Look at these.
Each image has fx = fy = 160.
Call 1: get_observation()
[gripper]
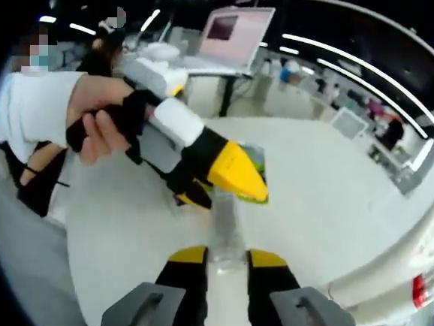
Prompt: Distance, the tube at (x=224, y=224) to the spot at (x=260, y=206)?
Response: ~0.117 m

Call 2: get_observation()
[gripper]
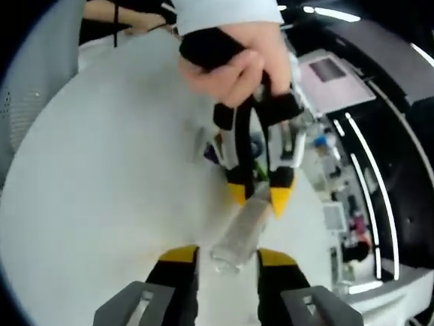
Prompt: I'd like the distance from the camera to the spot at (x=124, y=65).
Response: ~0.131 m

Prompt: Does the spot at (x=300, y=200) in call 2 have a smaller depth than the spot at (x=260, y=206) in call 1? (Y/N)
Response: N

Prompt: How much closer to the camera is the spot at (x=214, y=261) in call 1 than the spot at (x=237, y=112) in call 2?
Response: 0.038 m

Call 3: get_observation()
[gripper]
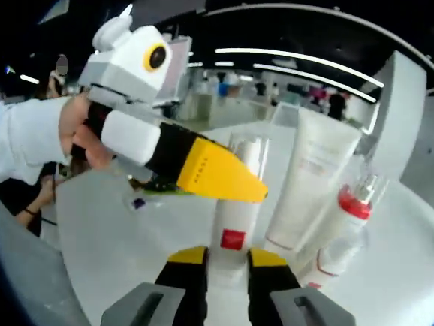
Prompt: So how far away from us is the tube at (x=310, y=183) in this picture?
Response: ~0.126 m

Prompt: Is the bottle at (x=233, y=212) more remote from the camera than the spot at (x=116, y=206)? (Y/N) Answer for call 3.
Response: N

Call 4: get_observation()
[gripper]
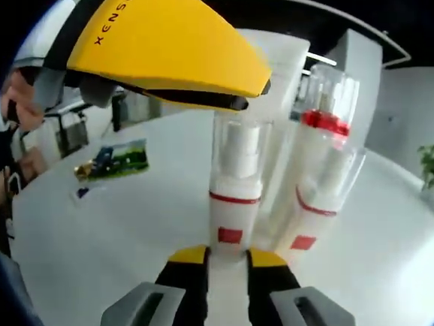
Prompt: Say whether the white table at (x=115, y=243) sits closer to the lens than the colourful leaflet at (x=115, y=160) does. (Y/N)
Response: Y

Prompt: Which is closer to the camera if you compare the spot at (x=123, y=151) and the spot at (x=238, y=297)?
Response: the spot at (x=238, y=297)

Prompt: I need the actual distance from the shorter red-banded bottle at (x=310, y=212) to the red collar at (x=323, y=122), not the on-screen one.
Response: ~0.063 m

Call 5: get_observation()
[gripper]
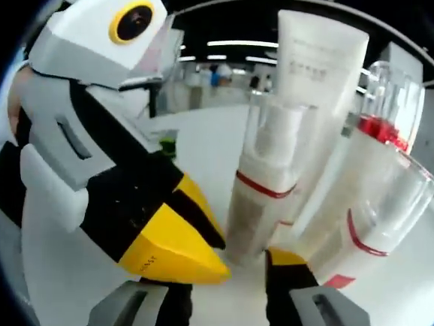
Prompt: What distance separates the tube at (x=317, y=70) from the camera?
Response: ~0.067 m

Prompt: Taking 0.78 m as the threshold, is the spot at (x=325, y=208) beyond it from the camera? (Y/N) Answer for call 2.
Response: Y

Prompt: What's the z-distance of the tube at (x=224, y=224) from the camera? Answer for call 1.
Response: ~0.119 m

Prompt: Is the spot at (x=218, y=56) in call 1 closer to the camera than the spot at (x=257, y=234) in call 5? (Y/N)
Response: N

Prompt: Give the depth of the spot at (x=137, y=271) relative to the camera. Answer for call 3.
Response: ~0.145 m

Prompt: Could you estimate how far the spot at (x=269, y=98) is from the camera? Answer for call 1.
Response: ~2.472 m

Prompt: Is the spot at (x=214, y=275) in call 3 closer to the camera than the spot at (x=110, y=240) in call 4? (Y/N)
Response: Y

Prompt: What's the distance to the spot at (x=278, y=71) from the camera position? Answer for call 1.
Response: ~2.311 m

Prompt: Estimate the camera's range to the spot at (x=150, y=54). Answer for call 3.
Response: ~0.098 m

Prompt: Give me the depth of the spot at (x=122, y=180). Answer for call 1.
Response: ~0.207 m

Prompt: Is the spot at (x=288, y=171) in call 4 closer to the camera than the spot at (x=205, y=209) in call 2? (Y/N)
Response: Y

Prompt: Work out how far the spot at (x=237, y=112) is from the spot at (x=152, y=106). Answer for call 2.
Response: ~0.085 m

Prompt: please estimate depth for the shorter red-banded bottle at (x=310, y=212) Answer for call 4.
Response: ~0.074 m

